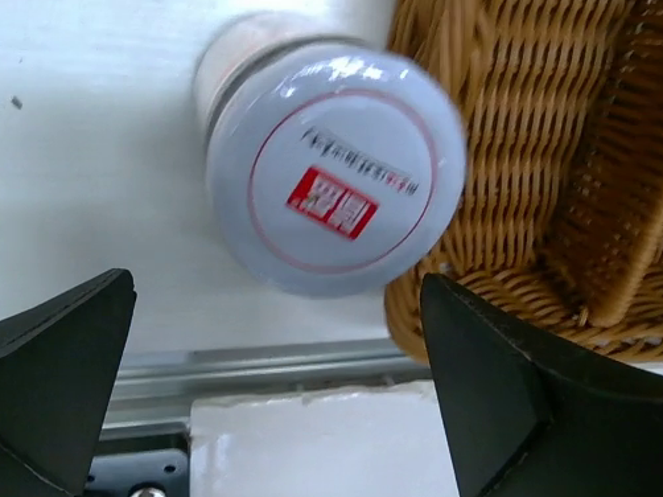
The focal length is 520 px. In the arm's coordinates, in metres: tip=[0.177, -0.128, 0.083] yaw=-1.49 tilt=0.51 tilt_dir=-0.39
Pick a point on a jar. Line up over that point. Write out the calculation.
Jar: pixel (336, 153)
Spot straight below the gripper: (237, 193)
Error right in the picture ≈ 0.011 m
Error up in the picture ≈ 0.044 m
Picture right, in the arm's axes = (cos(yaw), sin(yaw)) = (cos(-1.49), sin(-1.49)) = (0.081, -0.997)
Picture up, in the arm's axes = (-sin(yaw), cos(yaw)) = (0.997, 0.081)
Move = error right · picture right + error up · picture up = 0.011 · (0.081, -0.997) + 0.044 · (0.997, 0.081) = (0.045, -0.007) m
New position = tip + move = (0.177, -0.128) + (0.045, -0.007) = (0.222, -0.135) m
Distance to move = √(0.045² + (-0.007)²) = 0.046 m
Lined up to begin with (within 0.02 m)? 0.046 ≥ 0.02, so no
